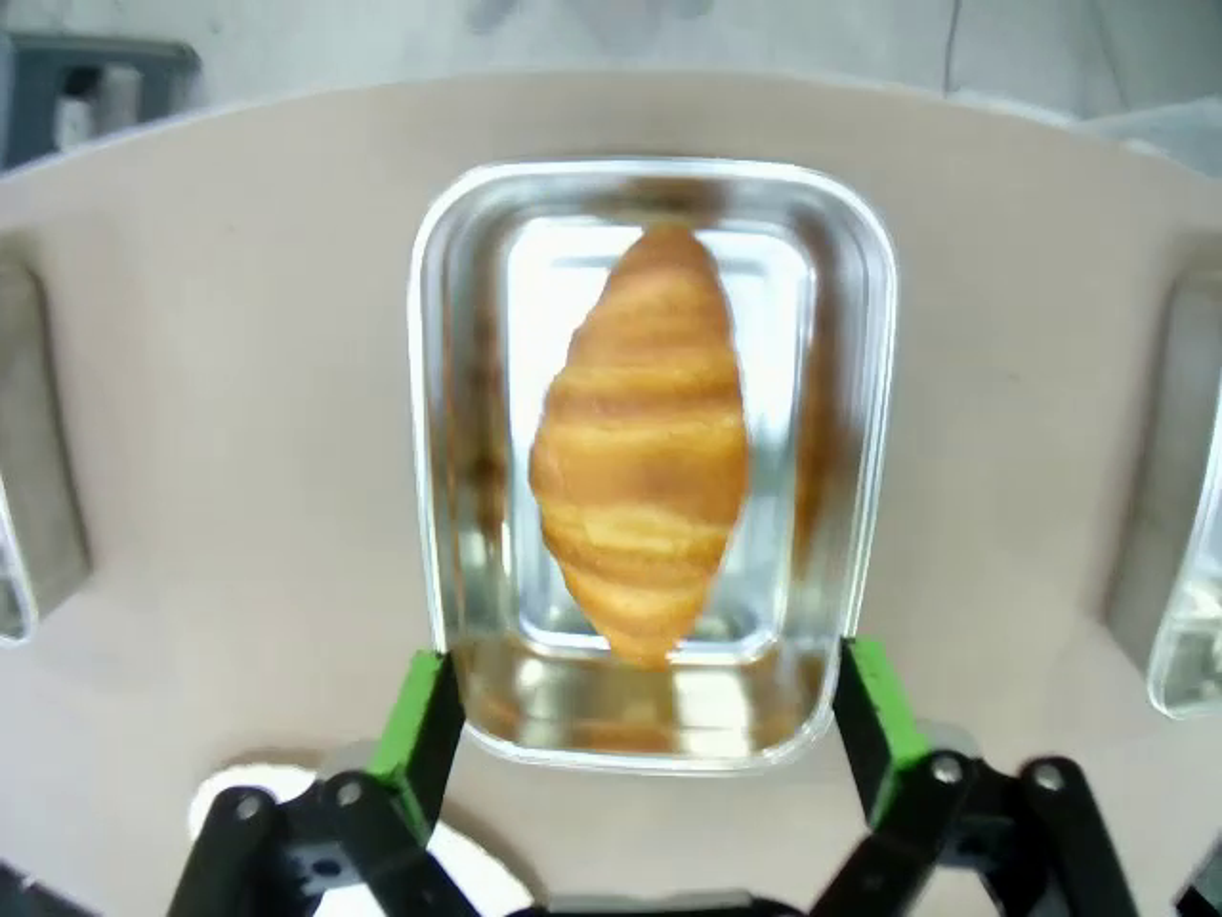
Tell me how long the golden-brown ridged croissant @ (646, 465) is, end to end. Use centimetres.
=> 12.8
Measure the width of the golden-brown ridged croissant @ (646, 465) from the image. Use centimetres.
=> 6.3
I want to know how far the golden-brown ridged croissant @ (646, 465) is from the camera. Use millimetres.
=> 191
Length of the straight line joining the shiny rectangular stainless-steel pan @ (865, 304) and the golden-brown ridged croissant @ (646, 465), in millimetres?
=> 76
